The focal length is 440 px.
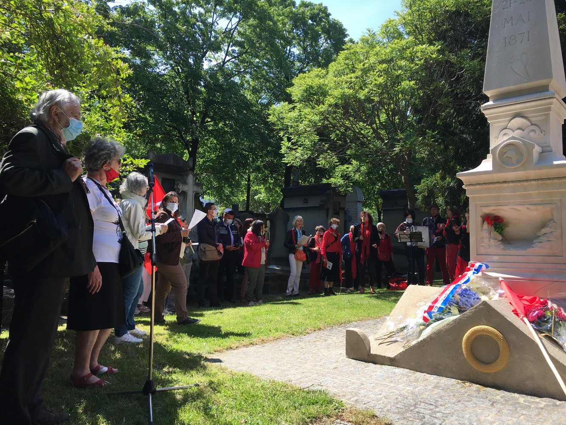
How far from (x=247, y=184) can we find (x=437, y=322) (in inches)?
1143

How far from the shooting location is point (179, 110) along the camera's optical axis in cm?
2288

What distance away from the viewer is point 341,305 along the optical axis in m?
9.08

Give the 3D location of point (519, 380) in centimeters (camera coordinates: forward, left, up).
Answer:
(401, -214, -152)

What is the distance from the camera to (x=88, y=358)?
3697mm

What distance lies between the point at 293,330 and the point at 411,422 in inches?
139

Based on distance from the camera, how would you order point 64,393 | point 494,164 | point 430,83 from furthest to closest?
point 430,83 > point 494,164 > point 64,393

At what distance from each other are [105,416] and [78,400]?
1.31 ft

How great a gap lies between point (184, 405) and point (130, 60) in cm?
2102

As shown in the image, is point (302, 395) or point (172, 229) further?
point (172, 229)

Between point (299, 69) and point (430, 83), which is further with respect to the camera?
point (299, 69)

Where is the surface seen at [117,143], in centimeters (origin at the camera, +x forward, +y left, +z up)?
(411, 153, 64)

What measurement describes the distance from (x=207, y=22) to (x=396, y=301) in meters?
20.9

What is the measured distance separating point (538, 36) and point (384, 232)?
7823 mm

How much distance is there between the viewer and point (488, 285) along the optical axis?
17.9 feet

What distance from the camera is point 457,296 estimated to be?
5.07 m

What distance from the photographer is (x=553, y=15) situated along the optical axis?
6.28 metres

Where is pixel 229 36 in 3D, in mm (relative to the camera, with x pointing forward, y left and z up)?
(26078, 3122, 10329)

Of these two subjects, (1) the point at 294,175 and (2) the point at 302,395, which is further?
(1) the point at 294,175

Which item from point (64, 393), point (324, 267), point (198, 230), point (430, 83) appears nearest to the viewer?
point (64, 393)

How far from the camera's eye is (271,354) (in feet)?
17.3

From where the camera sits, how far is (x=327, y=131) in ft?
58.0

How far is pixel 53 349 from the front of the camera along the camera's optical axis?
491 centimetres
